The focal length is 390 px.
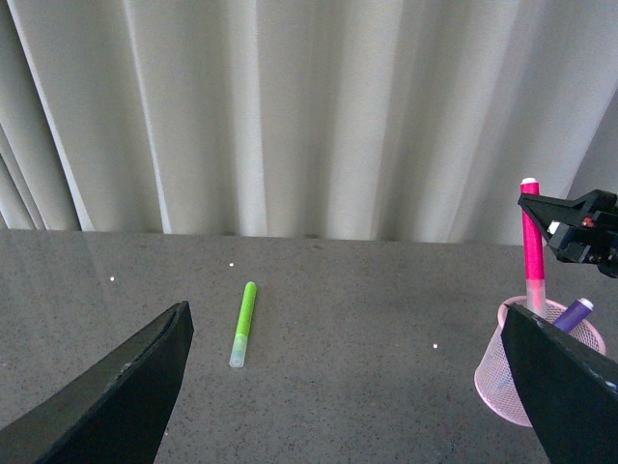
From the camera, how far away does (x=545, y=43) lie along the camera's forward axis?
51.1 centimetres

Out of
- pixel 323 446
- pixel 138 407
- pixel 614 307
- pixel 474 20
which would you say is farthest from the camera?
pixel 614 307

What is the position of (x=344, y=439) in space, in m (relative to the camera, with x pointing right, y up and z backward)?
(0.034, -0.192, -0.364)

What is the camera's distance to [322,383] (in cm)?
41.5

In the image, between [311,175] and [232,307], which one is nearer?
[232,307]

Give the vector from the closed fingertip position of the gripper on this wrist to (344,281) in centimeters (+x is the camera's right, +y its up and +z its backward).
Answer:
(4.3, -4.4, -46.5)

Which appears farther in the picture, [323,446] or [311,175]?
[311,175]

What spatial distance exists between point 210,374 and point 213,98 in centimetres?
37.9

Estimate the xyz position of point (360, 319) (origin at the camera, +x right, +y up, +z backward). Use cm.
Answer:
(6.8, -10.7, -50.1)

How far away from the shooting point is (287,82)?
1.712ft

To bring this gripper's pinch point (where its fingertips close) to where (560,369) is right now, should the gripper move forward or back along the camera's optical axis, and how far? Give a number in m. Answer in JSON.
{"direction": "back", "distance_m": 0.023}

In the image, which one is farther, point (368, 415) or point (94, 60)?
point (94, 60)

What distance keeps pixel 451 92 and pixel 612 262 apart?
334mm

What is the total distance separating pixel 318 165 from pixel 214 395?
0.371m

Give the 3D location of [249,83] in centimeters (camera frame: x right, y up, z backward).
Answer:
(-7.9, 20.6, -51.7)

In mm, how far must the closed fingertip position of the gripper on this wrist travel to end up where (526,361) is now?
45

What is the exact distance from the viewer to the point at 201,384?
407 mm

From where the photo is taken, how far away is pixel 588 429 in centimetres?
7.3

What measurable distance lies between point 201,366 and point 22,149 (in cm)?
43.0

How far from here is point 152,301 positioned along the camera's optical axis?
51.3 cm

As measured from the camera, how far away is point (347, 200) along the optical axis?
628mm

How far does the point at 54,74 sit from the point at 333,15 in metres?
0.371

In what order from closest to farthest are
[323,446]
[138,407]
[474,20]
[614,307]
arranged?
[138,407] < [323,446] < [474,20] < [614,307]

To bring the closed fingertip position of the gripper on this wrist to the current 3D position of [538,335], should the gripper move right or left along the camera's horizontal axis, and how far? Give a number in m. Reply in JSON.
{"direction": "right", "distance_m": 0.042}

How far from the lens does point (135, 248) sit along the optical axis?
614mm

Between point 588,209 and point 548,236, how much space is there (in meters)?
0.037

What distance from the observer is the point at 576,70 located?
51.6cm
